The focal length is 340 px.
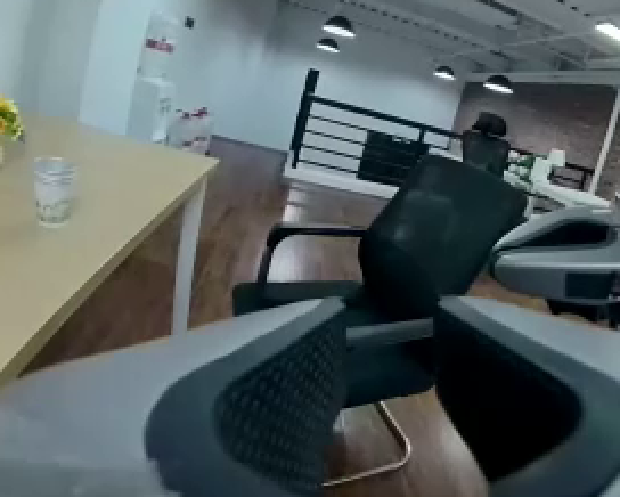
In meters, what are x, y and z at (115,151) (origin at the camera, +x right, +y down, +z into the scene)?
(-0.586, -0.249, 0.965)

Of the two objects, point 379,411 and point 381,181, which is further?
point 381,181

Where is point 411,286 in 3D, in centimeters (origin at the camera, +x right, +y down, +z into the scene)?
(26.3, 10.7, 92.2)

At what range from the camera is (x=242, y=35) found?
3569mm

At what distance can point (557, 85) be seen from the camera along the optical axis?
3524 millimetres

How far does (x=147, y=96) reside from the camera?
188.5cm

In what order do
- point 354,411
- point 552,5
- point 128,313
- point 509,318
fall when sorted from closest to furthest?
1. point 509,318
2. point 354,411
3. point 128,313
4. point 552,5

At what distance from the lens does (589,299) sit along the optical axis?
17.7 centimetres

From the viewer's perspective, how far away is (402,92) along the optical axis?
390.6 centimetres

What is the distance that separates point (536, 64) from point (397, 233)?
177.57 inches

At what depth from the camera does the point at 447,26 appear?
132.73 inches

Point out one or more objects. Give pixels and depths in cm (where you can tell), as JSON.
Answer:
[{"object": "cup", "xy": [53, 194]}, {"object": "chair", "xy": [427, 217], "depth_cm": 93.2}]

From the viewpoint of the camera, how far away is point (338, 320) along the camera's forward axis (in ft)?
0.370

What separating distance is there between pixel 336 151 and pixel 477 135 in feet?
5.763

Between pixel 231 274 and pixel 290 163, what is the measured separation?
1885 millimetres

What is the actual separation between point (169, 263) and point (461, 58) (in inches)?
160.43

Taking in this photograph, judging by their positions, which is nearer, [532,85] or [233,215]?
[233,215]

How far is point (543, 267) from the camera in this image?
7.29 inches
